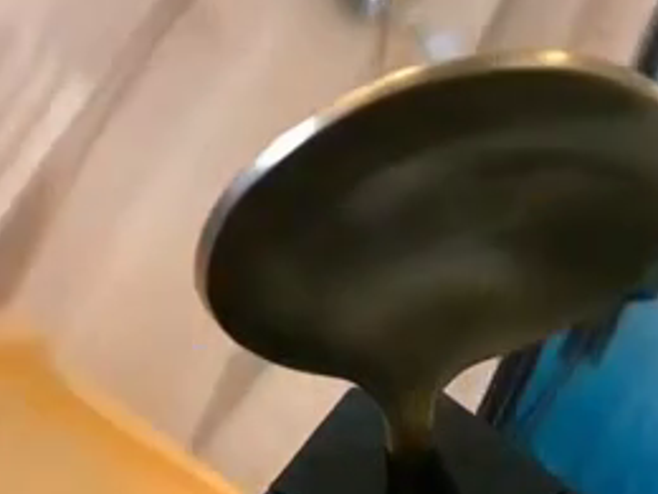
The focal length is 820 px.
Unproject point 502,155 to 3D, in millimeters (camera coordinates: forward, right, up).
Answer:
(78, 16, 9)

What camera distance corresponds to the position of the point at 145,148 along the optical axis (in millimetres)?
308

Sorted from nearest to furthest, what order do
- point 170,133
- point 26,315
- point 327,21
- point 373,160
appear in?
1. point 373,160
2. point 26,315
3. point 170,133
4. point 327,21

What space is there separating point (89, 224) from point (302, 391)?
111 mm

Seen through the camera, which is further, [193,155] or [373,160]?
[193,155]

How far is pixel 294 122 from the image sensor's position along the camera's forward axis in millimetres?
342

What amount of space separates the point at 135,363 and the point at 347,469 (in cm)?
23.7

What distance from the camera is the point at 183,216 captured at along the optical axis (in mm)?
314

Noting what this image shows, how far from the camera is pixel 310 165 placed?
0.245 feet

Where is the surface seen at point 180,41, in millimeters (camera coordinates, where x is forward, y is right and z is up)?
(316, -57, 78)

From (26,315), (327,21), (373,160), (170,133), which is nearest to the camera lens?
(373,160)

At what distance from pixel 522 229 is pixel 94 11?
0.254m

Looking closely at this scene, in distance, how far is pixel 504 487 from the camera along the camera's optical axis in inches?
2.92

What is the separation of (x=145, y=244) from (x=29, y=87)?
6.8 centimetres

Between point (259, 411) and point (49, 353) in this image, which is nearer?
point (49, 353)

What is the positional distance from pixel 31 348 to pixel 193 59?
0.125 m

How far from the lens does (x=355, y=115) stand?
73 millimetres

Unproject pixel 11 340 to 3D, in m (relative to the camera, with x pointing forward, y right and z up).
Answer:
(0.279, -0.109, -0.032)

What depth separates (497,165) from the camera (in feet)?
0.259

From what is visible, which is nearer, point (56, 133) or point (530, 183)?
point (530, 183)

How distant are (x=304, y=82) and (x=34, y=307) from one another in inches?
5.64

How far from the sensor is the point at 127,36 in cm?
30.5

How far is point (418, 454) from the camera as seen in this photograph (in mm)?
86
